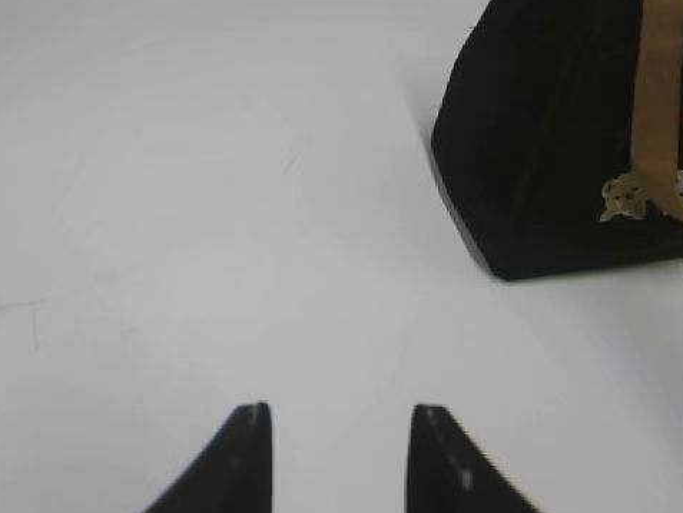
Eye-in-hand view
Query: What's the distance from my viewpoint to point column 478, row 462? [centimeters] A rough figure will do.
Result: 10 centimetres
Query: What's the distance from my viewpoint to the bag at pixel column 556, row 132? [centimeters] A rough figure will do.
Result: 33 centimetres
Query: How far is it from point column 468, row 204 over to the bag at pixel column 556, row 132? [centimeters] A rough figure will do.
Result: 9 centimetres
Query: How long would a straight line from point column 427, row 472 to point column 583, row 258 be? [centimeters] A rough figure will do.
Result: 31 centimetres
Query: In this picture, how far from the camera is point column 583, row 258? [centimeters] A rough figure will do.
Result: 39 centimetres
